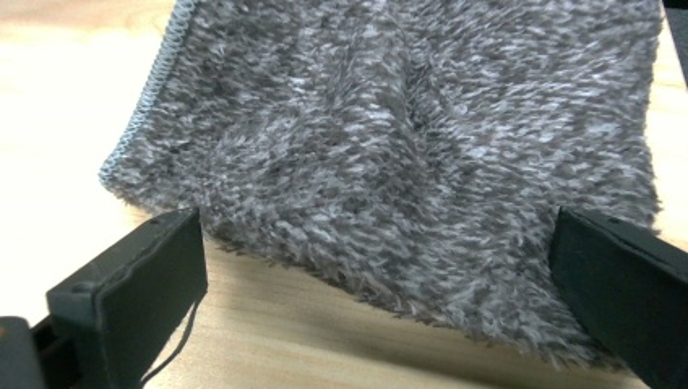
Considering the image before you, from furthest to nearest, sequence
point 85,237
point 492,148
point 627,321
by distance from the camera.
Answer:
1. point 85,237
2. point 492,148
3. point 627,321

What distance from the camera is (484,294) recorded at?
7.7 centimetres

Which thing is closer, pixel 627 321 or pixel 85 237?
pixel 627 321

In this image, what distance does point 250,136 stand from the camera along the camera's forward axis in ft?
0.30

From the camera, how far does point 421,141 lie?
96 mm

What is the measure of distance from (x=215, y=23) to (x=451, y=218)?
0.09 m

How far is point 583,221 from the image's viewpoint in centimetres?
7.0

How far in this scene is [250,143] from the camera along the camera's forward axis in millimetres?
89

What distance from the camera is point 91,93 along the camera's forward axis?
134 mm

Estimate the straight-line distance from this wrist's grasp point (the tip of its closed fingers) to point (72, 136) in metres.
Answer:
0.11

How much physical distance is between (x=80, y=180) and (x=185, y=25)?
6.7 cm

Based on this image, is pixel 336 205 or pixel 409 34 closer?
pixel 336 205

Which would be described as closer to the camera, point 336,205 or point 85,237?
point 336,205

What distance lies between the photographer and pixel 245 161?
0.09 metres

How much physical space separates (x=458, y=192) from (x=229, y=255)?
2.69 inches

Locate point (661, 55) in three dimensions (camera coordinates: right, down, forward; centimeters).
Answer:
(12.1, -5.3, 13.3)

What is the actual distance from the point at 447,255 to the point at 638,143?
0.172ft

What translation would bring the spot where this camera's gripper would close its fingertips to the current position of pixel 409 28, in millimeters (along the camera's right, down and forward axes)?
(12, -60, 0)

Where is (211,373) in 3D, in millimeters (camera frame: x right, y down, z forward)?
(-35, 48, 93)

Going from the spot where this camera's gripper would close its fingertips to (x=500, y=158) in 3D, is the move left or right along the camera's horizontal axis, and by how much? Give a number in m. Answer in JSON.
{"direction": "right", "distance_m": 0.030}

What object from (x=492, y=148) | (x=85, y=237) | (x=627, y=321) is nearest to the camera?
(x=627, y=321)

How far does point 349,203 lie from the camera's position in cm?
8.1

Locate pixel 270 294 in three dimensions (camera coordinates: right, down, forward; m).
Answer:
(-0.021, 0.029, 0.101)

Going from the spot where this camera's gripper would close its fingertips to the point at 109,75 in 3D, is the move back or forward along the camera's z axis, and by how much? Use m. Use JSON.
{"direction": "forward", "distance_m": 0.026}

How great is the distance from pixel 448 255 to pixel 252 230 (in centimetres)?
4.4

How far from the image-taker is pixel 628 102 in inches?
3.40

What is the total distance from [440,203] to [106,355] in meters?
0.07
